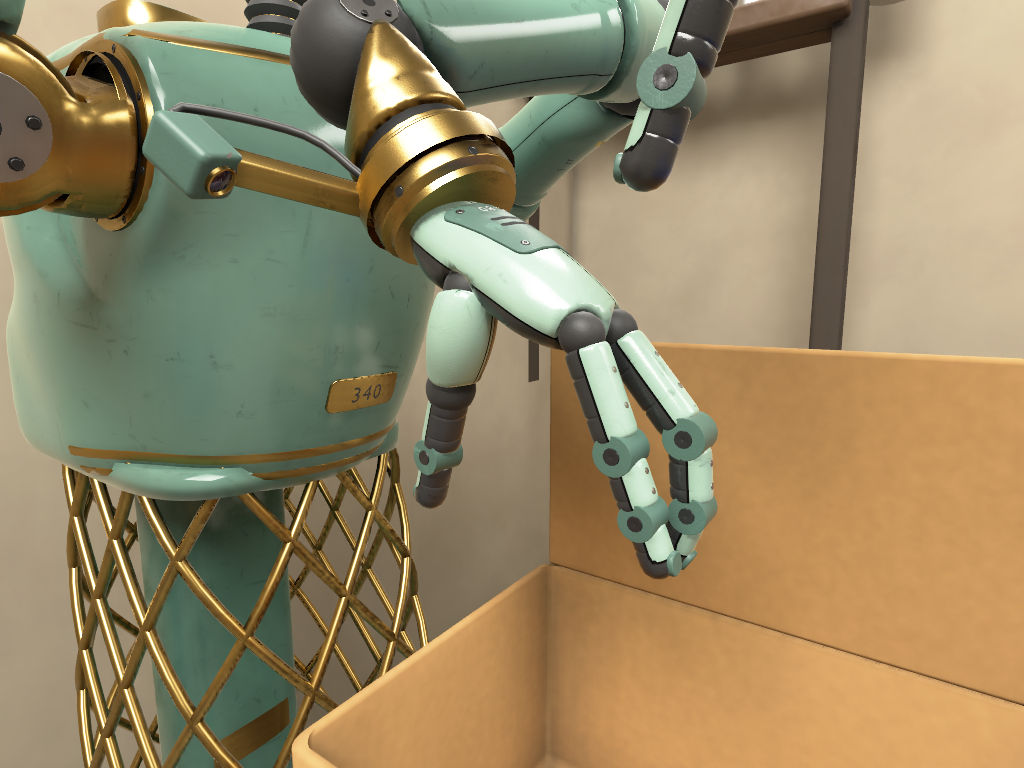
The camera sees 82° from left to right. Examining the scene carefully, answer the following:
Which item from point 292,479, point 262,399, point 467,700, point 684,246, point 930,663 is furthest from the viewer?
point 684,246

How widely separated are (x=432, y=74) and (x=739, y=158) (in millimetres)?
1314

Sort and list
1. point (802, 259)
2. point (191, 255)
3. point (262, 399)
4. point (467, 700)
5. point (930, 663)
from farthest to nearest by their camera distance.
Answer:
point (802, 259), point (262, 399), point (191, 255), point (467, 700), point (930, 663)

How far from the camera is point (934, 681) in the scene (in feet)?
0.709

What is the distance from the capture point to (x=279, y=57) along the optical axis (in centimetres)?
33.8

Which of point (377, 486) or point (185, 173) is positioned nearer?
point (185, 173)

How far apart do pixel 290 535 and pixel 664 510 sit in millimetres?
323

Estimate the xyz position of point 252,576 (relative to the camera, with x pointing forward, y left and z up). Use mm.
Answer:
(550, 244, -181)

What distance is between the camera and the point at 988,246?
1113 millimetres

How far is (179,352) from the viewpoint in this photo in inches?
13.78

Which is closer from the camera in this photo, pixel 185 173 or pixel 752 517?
pixel 185 173

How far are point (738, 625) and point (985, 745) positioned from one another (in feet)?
0.286

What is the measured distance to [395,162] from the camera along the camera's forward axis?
20.4 cm

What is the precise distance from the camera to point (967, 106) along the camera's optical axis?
1.106 m

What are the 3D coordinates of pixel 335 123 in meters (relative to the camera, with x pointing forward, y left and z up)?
(0.252, 0.076, 0.112)

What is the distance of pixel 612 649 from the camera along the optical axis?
29.3 centimetres

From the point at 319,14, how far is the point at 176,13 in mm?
329

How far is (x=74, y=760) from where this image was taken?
0.725m

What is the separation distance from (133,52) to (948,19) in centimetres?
140.0

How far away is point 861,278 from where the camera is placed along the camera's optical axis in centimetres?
123.8

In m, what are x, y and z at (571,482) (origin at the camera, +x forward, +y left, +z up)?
(0.296, -0.030, -0.050)

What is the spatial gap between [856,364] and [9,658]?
0.887 metres

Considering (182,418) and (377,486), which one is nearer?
(182,418)
